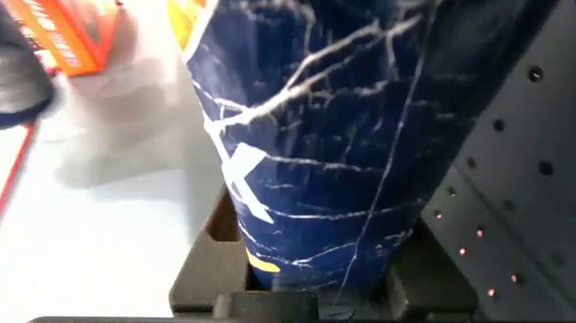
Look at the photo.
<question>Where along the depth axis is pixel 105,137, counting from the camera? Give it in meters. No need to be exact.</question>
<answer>Maybe 0.30 m.</answer>
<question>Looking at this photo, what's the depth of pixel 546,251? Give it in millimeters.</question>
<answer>127 mm from the camera.</answer>
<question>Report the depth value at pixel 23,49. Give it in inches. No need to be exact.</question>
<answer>It's 6 in away.</answer>
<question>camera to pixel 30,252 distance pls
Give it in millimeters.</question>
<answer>218 mm from the camera.</answer>
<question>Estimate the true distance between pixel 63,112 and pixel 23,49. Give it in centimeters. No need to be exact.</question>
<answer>Around 19 cm.</answer>
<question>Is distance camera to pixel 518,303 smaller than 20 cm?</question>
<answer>Yes</answer>
